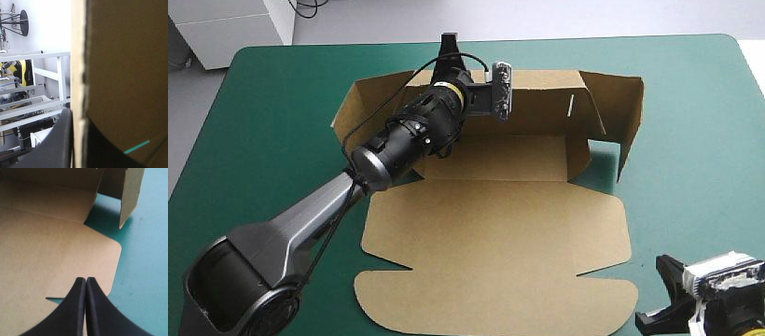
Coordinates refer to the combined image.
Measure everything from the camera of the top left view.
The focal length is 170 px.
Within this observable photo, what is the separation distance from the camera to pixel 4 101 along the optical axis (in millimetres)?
3536

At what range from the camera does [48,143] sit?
76 millimetres

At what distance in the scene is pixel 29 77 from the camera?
11.563 feet

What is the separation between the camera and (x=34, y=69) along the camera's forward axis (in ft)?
10.95

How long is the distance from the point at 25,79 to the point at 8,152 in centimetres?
197.0

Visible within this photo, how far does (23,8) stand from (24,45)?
80.1 cm

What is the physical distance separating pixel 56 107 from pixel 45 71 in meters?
0.69

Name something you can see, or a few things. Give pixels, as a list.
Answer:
- brown cut-board box (130, 70)

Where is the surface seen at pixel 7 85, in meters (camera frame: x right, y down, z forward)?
(-1.834, 0.047, 4.057)

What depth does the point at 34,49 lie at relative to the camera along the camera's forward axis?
11.217ft

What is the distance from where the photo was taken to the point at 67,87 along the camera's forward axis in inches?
100.69

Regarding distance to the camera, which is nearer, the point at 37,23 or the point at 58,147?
the point at 58,147

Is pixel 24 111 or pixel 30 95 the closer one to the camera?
pixel 24 111

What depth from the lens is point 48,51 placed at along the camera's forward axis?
2884 millimetres

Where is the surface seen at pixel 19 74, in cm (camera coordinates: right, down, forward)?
(-137.7, -21.1, 360.0)

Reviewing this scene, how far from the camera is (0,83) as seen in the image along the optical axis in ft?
13.05

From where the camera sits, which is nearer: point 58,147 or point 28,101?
point 58,147
